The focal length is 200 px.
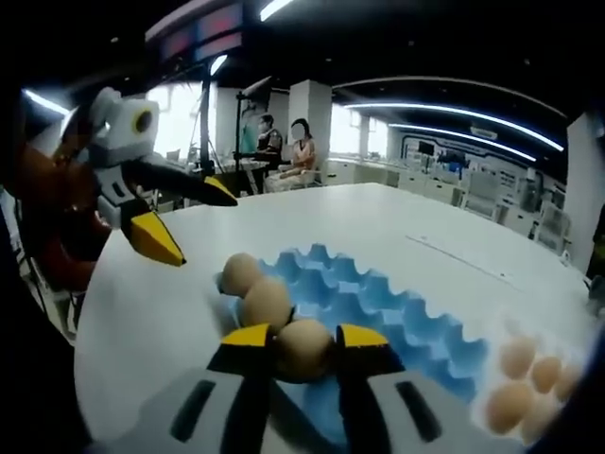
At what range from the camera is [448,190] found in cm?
189.3

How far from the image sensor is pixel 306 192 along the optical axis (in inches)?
27.44

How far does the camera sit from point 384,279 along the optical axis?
19.0 centimetres

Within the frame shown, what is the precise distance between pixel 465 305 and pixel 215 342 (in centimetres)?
29.0

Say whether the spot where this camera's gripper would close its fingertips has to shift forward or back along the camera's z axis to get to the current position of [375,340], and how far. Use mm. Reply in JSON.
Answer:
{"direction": "back", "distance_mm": 46}

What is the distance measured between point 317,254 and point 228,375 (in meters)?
0.207

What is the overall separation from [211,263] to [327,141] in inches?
179.93

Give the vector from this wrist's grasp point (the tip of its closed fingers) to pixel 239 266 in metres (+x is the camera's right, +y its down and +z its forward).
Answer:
(-0.071, -0.026, 0.045)

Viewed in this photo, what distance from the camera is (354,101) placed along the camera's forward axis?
464.2 centimetres

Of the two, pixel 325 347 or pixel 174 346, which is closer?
pixel 325 347

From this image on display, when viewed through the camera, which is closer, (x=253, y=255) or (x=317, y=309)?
(x=317, y=309)

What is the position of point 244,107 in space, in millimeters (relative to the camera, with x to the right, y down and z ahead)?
(-577, -1204, 1543)

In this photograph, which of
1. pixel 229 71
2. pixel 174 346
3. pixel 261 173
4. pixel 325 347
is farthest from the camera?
pixel 229 71

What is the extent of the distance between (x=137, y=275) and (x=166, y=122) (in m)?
4.308

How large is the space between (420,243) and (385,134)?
6.851 meters

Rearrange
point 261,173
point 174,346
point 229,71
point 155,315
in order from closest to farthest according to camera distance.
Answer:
1. point 174,346
2. point 155,315
3. point 261,173
4. point 229,71

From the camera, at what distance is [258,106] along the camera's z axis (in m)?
1.430

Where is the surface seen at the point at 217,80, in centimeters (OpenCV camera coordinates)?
(-193.0, -339.3, 309.4)

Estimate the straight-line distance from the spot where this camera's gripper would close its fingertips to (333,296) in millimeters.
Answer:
46

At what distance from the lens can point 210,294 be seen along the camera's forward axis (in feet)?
0.654

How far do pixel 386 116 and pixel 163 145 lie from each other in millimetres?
6459

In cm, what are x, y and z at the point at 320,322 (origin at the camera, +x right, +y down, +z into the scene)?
(1.2, 6.8, 14.2)

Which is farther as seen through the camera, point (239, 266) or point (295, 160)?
point (295, 160)

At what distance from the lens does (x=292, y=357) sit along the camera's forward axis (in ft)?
0.324

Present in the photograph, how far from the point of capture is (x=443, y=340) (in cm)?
12.2

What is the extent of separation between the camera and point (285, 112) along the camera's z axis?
4.315m

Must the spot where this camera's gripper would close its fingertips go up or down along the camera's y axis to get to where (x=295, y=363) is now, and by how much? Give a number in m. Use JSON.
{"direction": "down", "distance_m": 0.019}
